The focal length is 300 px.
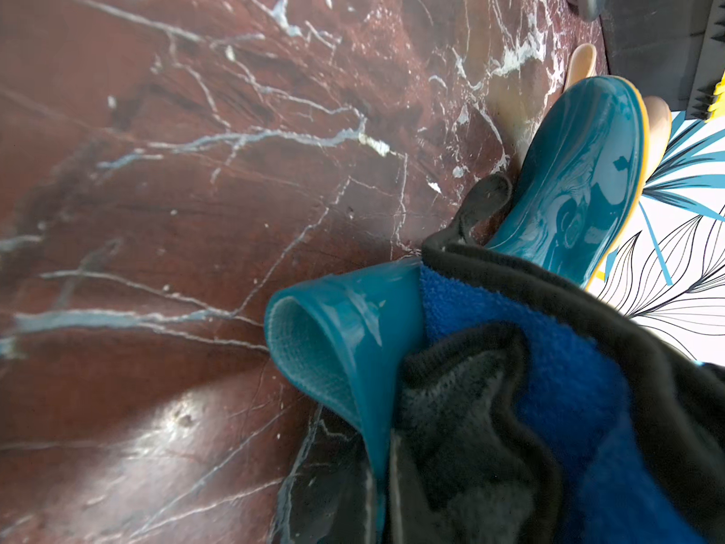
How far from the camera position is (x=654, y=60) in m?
0.406

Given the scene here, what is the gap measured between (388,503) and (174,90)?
0.115 meters

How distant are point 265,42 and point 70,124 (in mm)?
57

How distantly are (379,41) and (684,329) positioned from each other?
792 millimetres

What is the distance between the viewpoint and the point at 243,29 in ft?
0.307

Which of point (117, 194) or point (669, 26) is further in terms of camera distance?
point (669, 26)

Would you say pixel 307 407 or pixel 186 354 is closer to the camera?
pixel 186 354

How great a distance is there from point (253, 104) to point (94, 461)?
10.6 centimetres

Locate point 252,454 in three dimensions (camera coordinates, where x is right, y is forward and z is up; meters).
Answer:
(-0.042, 0.121, -0.066)

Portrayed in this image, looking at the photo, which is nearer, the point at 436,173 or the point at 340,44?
the point at 340,44

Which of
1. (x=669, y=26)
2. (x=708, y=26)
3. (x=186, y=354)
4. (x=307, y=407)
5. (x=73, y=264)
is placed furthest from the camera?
(x=669, y=26)

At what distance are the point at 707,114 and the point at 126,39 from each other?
75.5cm

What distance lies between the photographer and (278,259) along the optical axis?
115mm

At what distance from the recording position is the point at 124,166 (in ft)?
0.264

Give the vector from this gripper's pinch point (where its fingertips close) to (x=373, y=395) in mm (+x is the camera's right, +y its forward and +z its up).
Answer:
(-3, -15, 20)

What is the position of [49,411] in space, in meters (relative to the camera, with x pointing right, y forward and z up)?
(-0.076, 0.079, -0.032)

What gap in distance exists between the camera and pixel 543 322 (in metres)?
0.076

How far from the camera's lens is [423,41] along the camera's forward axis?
5.90 inches

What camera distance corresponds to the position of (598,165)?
0.648 feet

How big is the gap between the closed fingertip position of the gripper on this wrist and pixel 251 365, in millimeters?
53

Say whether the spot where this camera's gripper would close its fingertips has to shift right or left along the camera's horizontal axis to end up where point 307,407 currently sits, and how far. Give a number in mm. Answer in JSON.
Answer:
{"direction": "left", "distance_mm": 30}

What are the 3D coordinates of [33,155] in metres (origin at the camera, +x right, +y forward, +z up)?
(-0.071, 0.070, 0.024)

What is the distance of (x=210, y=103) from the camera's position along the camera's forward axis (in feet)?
0.299

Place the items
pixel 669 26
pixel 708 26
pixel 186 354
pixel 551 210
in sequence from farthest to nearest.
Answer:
1. pixel 669 26
2. pixel 708 26
3. pixel 551 210
4. pixel 186 354

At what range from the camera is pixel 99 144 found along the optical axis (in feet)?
0.252

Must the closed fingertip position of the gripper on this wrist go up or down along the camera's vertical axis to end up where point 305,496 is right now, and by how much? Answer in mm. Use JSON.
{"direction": "down", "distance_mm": 48}
